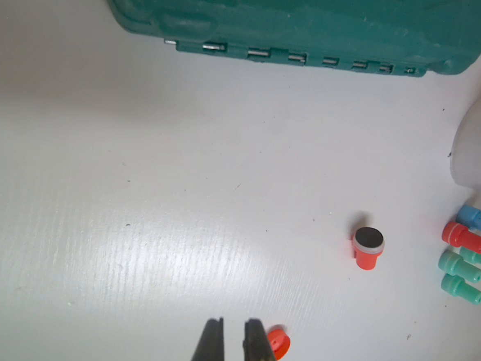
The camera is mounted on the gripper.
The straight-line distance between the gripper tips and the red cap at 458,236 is 0.35 m.
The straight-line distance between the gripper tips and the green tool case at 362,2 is 0.15 m.
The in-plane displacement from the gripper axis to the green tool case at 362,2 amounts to 0.06 m right and 0.10 m up.
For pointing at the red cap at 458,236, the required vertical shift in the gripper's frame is down.
